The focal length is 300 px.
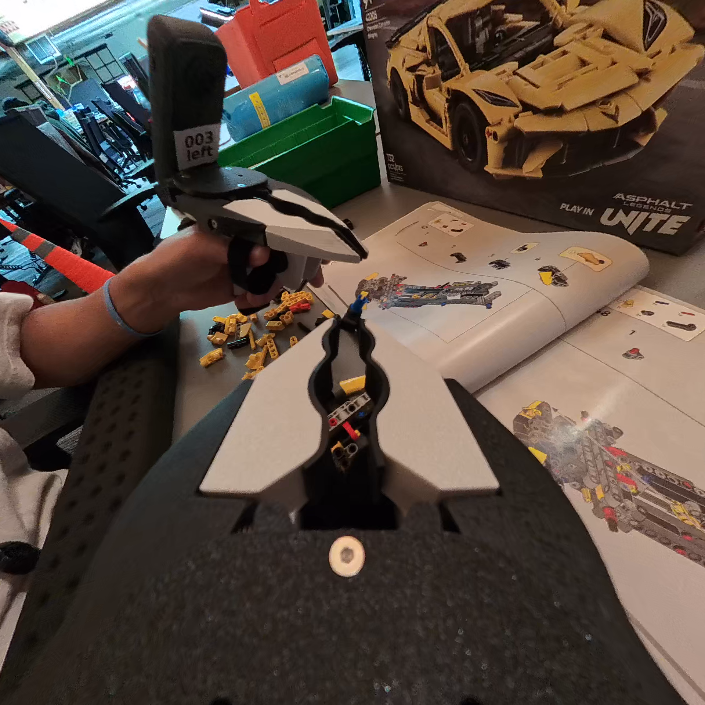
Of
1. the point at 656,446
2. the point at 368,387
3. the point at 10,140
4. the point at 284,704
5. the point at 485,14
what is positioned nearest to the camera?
the point at 284,704

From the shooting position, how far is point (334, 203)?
1.614 feet

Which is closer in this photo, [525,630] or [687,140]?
[525,630]

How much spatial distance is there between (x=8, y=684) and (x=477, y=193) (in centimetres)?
55.8

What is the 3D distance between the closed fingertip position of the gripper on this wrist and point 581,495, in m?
0.158

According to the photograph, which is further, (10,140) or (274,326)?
(10,140)

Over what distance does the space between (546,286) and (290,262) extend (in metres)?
0.191

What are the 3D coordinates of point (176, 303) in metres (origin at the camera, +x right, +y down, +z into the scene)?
(-0.175, -0.049, 0.294)

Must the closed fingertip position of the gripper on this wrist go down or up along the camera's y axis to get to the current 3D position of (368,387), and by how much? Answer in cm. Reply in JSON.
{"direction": "down", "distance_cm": 2.9}

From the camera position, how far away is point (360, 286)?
341 mm

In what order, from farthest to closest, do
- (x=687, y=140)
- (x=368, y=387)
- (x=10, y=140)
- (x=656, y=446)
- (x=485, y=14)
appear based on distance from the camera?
(x=10, y=140), (x=485, y=14), (x=687, y=140), (x=656, y=446), (x=368, y=387)

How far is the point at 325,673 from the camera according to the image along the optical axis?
0.126 feet

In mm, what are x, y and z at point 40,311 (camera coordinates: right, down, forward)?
(-351, -46, 332)

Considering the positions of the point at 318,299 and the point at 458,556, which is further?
the point at 318,299

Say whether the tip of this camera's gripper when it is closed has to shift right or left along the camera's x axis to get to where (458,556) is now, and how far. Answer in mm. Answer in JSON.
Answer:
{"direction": "right", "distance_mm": 18}

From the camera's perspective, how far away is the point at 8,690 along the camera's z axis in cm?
17.1

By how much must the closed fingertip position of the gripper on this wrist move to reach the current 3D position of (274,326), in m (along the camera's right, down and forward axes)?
(-0.087, -0.014, 0.179)

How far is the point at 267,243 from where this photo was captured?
0.202 meters

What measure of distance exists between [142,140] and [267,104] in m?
3.447

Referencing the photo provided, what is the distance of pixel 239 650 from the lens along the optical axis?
4.0 cm

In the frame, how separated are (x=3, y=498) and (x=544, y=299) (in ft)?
1.607

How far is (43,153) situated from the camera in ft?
3.505

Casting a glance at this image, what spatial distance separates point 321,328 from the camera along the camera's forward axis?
4.86 inches

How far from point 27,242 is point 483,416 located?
9.264 ft

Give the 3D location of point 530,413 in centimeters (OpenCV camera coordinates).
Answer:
(11.9, 4.0, 19.7)

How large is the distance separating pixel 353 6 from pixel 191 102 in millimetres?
6451

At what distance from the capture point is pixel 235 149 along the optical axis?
21.88 inches
